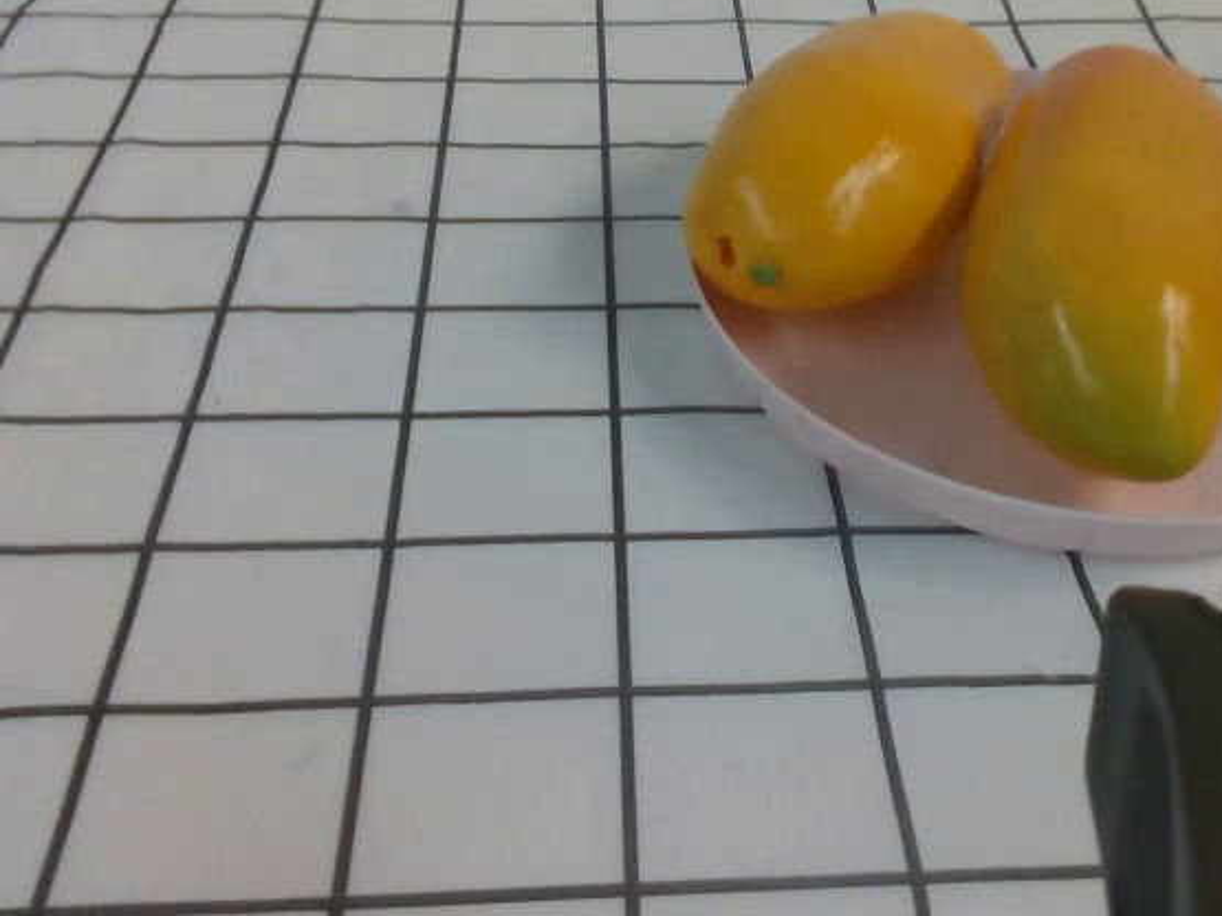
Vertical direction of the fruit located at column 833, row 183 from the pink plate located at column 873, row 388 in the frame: up
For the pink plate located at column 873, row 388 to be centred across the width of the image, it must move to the left.
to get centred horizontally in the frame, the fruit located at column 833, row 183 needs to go left.
